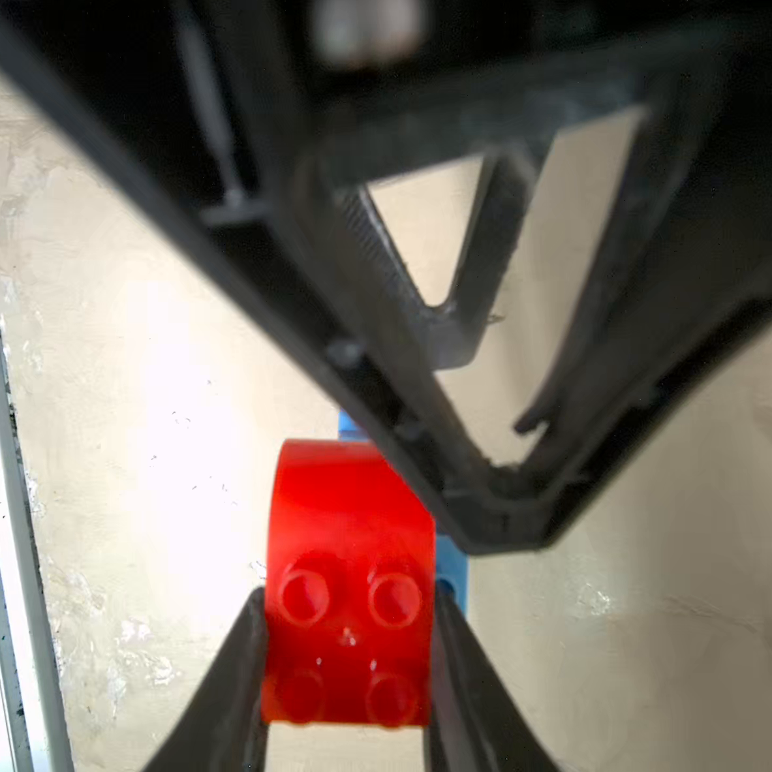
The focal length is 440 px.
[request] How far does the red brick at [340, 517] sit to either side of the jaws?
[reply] Left: 0.2 cm
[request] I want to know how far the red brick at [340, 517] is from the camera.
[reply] About 7.9 cm
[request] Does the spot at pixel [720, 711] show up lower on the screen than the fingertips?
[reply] Yes
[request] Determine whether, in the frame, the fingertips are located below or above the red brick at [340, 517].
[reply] Below
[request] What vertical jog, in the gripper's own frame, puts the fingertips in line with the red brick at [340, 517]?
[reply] Up: 3.1 cm
